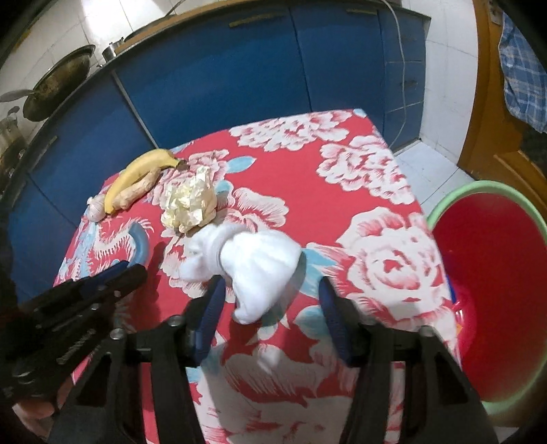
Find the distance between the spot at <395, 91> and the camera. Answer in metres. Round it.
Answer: approximately 0.66 m
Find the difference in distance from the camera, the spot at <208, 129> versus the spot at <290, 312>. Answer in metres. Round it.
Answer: approximately 0.37 m
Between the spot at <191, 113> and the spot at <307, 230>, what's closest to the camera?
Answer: the spot at <307, 230>
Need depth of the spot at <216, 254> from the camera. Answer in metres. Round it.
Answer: approximately 0.13 m
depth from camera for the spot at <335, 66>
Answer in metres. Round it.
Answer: approximately 0.50 m
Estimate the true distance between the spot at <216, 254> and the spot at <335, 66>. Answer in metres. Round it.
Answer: approximately 0.69 m
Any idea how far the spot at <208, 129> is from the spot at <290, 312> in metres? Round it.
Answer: approximately 0.52 m
